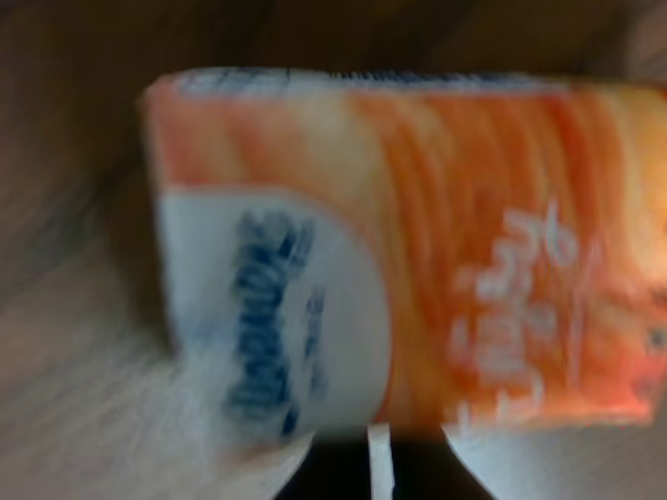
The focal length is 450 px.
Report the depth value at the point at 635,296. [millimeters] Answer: 65 mm.
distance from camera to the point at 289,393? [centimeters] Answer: 6.8 cm.
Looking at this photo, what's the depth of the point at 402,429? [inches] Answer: 2.7 in.
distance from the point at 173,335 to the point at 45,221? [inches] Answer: 1.1 in.
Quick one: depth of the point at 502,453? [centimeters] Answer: 11.2 cm.
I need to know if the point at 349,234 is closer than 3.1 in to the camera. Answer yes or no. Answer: Yes.
